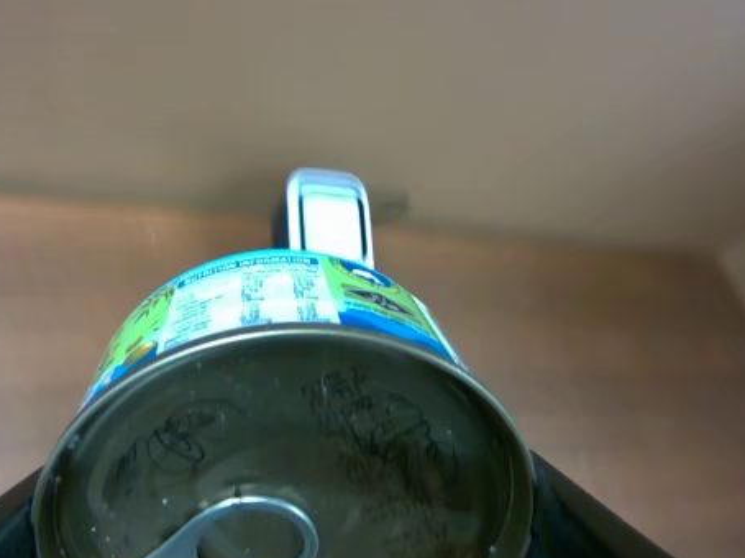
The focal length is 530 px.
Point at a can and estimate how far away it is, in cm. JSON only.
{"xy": [291, 450], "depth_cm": 7.6}
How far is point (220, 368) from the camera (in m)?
0.071
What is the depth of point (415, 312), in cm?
8.4
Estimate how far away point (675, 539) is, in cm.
56.2
